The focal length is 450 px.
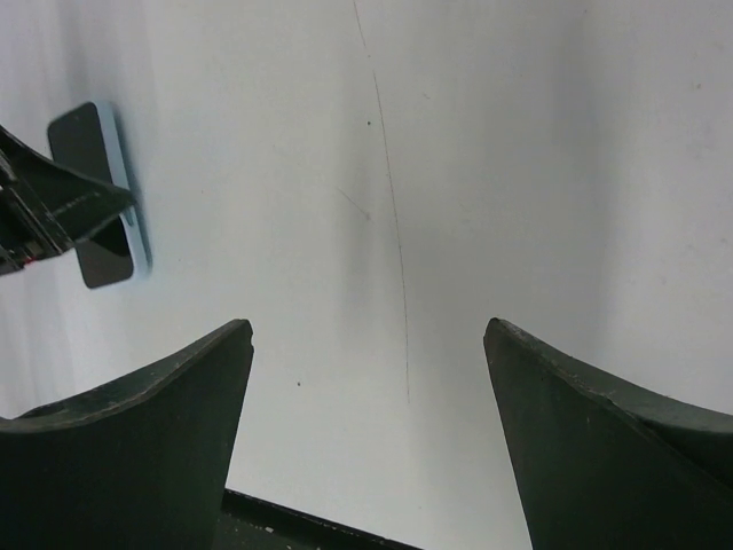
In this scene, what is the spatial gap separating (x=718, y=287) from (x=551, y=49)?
128 mm

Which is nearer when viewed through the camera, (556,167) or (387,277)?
(556,167)

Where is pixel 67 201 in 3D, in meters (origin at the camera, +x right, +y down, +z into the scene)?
(-0.204, -0.047, 0.305)

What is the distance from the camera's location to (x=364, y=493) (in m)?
0.294

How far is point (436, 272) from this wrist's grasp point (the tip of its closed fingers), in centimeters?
10.6

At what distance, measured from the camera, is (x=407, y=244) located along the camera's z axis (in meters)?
0.253

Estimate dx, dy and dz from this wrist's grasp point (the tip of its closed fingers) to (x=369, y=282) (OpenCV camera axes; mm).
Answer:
(3, -10, 120)

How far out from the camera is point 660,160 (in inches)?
7.47

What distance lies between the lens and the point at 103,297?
418 millimetres

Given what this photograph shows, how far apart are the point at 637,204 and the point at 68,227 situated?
1.096 feet

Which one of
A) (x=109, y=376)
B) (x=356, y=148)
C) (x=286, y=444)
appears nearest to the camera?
(x=356, y=148)

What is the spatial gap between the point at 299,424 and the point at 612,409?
0.271m

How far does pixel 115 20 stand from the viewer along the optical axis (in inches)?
14.40

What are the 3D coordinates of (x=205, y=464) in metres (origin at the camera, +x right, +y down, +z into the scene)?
(-0.038, 0.047, 0.107)

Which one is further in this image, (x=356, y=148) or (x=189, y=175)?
(x=189, y=175)

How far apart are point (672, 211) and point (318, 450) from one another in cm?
25.3

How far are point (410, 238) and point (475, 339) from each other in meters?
0.066

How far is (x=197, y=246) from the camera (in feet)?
1.125

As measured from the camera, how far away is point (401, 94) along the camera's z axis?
0.245m

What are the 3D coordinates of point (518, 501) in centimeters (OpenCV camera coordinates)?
(8.4, 12.7, 24.2)

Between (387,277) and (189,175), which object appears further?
(189,175)

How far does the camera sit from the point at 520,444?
11.3 cm

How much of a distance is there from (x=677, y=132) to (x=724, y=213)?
0.039m

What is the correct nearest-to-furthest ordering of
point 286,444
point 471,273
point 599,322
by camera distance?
point 599,322
point 471,273
point 286,444

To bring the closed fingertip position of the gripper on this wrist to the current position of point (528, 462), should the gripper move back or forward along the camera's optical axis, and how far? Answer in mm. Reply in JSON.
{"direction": "back", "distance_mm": 42}

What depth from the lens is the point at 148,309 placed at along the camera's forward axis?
1.265 ft

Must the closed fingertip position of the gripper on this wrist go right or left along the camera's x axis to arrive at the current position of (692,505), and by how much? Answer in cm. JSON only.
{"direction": "right", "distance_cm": 4.4}
